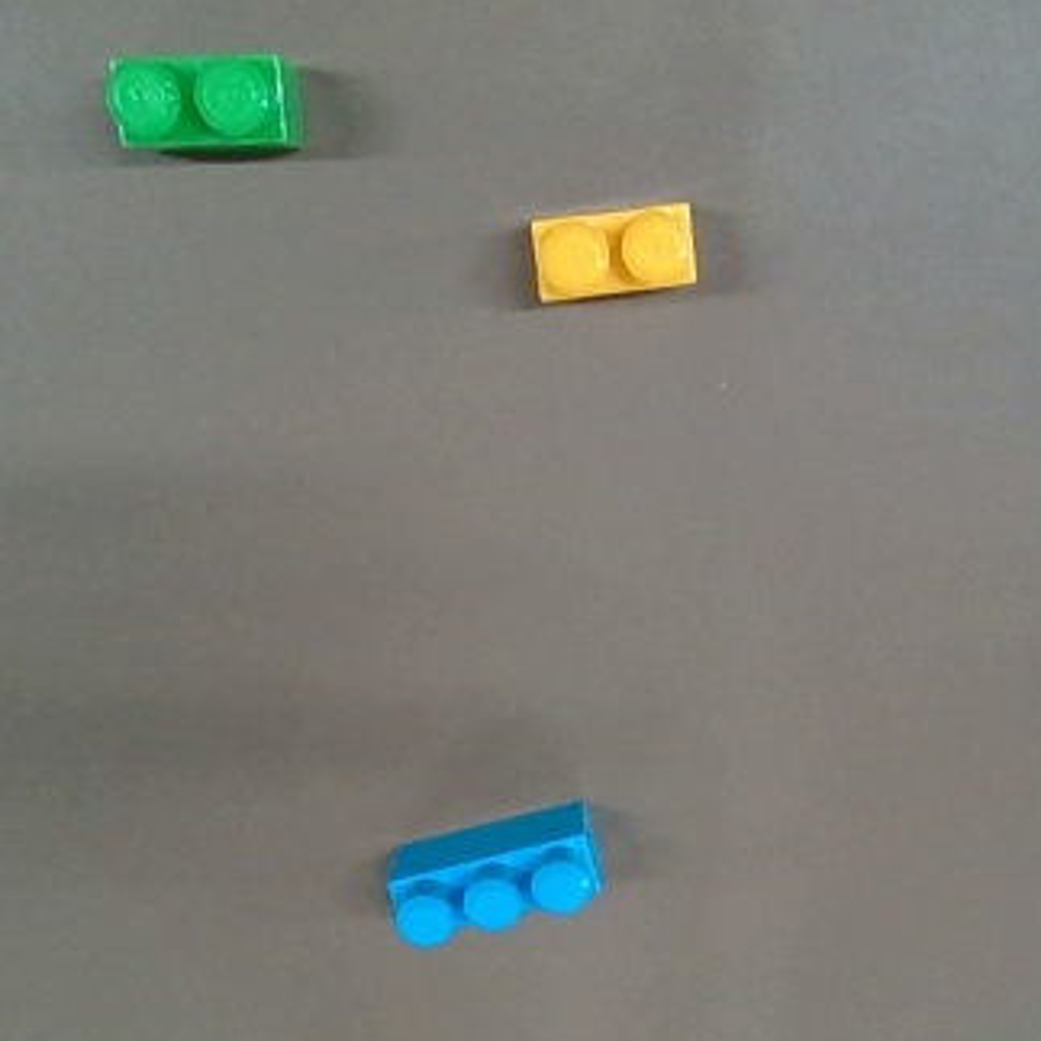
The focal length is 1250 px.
distance camera to the green brick at (175, 101) (centimeters): 45.3
the blue brick at (504, 868) real-world length (centimeters): 9.7
the yellow block at (588, 252) measured width (centimeters): 3.2
